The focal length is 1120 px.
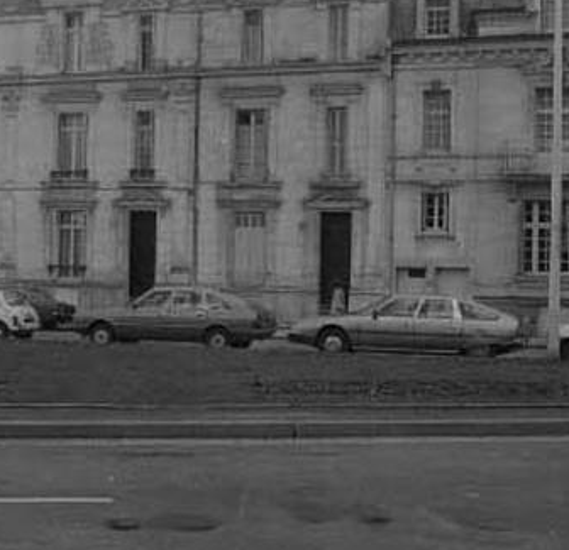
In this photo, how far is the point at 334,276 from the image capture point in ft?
94.8

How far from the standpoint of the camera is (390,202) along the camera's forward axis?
94.3ft

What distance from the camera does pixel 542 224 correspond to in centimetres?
2794

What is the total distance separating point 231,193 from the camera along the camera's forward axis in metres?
28.8

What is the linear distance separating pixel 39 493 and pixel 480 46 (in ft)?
77.9

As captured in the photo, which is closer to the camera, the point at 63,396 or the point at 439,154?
the point at 63,396

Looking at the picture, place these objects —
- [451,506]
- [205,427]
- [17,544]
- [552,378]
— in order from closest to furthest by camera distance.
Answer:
[17,544], [451,506], [205,427], [552,378]

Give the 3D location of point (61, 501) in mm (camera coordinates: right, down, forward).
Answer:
(-1366, 1391, 6869)

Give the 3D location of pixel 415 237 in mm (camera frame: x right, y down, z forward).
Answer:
(3326, -955, 28716)

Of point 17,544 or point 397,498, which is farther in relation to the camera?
point 397,498

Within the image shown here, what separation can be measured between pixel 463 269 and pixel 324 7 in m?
7.65

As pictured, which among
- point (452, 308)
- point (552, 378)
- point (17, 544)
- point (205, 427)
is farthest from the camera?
point (452, 308)

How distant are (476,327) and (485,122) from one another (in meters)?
10.6

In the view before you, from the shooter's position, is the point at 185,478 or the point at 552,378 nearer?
the point at 185,478

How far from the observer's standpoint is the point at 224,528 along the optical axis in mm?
6166

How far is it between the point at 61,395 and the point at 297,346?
9.39 meters

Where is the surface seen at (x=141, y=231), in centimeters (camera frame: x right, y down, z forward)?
(-365, -112, 2837)

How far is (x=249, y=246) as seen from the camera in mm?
29008

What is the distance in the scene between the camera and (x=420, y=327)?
63.1 feet

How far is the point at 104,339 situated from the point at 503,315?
715cm

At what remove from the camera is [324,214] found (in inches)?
1136

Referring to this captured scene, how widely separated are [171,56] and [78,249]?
5.47 metres

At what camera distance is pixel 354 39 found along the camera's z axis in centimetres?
2937
